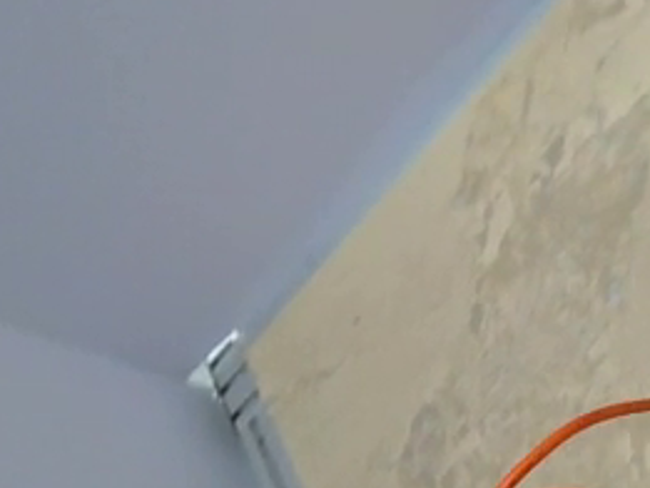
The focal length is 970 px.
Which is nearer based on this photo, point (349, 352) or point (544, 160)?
point (544, 160)

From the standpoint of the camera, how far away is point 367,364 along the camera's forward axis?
65.6 cm

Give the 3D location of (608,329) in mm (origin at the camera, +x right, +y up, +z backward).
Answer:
(158, -47, -527)

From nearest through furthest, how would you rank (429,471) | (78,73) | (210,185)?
(429,471), (78,73), (210,185)

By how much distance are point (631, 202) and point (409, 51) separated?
21.2cm

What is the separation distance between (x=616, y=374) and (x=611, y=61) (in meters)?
0.21

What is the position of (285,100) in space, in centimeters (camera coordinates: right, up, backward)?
(-2.4, 9.4, -68.7)

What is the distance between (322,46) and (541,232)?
0.20 meters

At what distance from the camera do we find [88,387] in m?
0.72

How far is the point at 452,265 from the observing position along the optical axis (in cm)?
63.5

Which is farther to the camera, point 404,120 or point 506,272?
point 404,120

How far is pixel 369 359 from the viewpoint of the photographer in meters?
0.66

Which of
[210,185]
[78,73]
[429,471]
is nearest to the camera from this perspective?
[429,471]

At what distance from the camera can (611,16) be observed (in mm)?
618

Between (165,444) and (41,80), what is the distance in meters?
0.26

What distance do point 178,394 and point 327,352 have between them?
15.7 centimetres

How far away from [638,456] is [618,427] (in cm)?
2.2

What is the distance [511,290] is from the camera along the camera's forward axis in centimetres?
58.9

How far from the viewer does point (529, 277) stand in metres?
0.58

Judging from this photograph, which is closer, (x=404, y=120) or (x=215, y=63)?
(x=215, y=63)

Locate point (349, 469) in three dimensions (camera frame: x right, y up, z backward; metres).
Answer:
(0.015, -0.147, -0.631)

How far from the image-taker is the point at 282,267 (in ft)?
2.49

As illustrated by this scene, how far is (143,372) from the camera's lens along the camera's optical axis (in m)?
0.78
